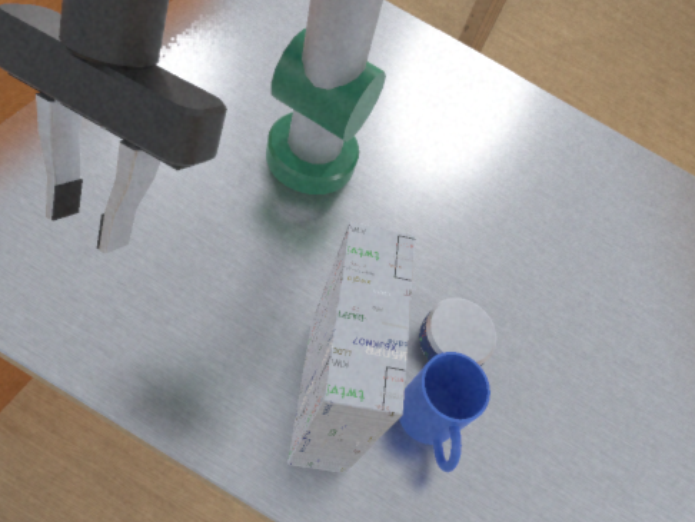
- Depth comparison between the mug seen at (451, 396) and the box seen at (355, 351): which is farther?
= mug
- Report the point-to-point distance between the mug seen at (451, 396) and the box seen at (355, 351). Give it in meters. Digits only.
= 0.258
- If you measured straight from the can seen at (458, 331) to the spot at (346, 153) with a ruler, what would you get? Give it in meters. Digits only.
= 0.267
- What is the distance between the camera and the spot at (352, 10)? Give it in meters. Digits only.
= 0.550
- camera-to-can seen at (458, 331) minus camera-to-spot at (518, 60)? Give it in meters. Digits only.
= -1.699
